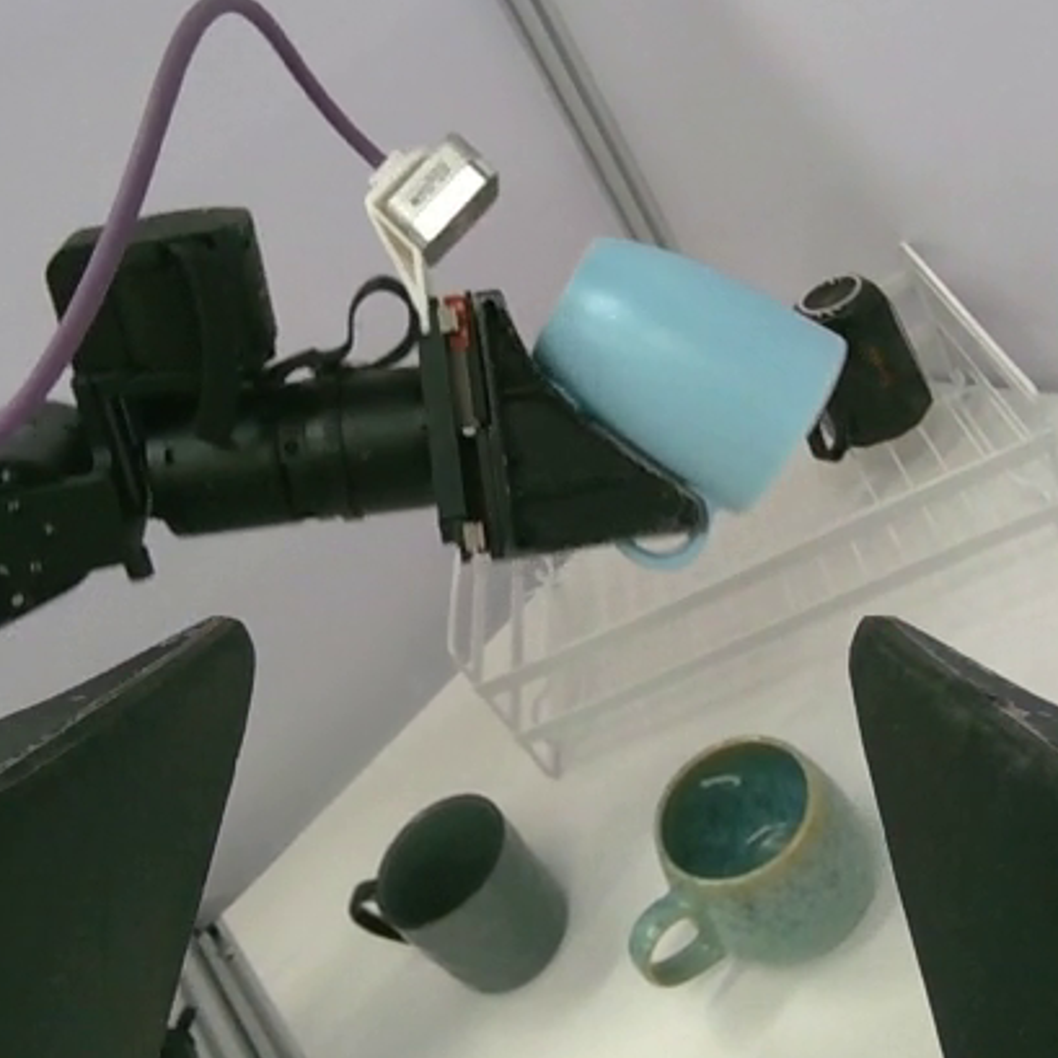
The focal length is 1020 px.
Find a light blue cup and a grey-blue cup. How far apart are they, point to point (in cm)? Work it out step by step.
Light blue cup: pixel (686, 360), depth ≈ 38.2 cm
Grey-blue cup: pixel (761, 891), depth ≈ 49.4 cm
Difference in the image plane ≈ 24.8 cm
Depth difference = 49.4 - 38.2 = 11.2 cm
Distance = √(difference in the image plane² + depth difference²) = √(24.8² + 11.2²) = 27.2 cm
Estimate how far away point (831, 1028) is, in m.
0.50
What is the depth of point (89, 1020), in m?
0.10
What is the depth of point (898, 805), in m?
0.13
